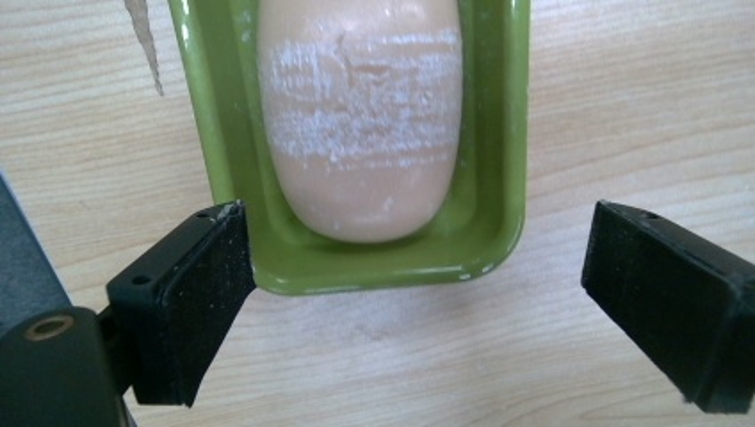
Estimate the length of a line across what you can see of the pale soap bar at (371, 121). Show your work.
Real span ≈ 5.6 cm
Edges: (264, 121), (460, 121)
Apparent span = 460 - 264 = 196 px
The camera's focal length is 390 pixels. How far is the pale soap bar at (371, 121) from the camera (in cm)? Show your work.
Depth = focal length × real span / apparent span = 390 × 5.6 / 196 = 11.1 cm
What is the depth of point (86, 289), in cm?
16.3
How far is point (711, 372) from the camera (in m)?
0.066
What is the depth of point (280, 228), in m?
0.134
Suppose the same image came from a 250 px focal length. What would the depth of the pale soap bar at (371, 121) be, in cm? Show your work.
Depth = focal length × real span / apparent span = 250 × 5.6 / 196 = 7.1 cm
